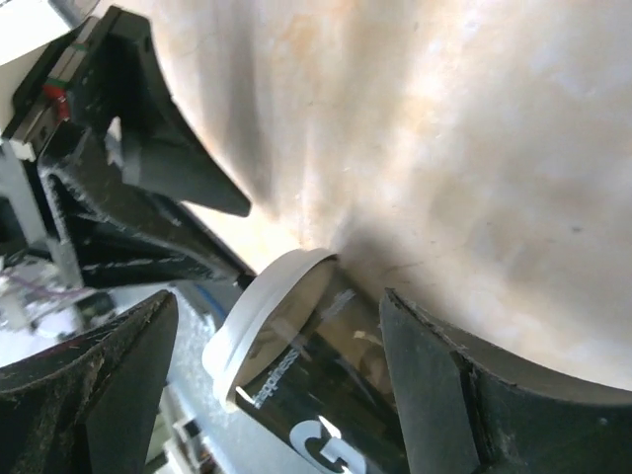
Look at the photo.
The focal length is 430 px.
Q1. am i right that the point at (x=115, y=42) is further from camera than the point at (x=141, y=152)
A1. No

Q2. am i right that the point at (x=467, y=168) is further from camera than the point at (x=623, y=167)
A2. Yes

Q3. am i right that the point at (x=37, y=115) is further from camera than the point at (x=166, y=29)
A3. No

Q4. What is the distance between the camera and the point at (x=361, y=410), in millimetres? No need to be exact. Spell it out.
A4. One hundred seventy-eight millimetres

